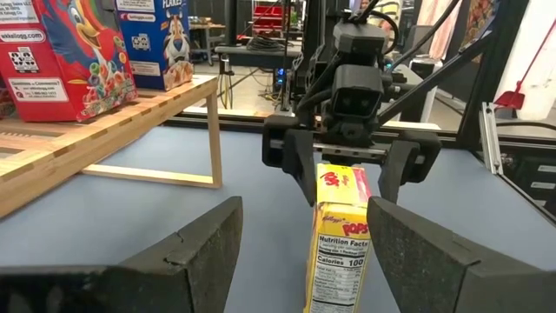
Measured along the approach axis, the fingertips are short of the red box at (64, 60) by 87 millimeters.
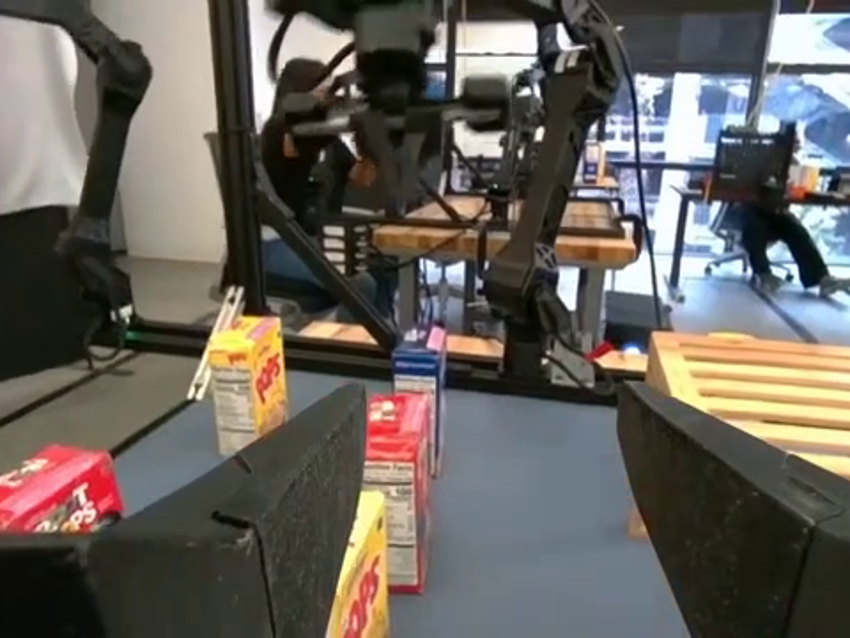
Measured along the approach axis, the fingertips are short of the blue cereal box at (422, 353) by 351 millimeters.
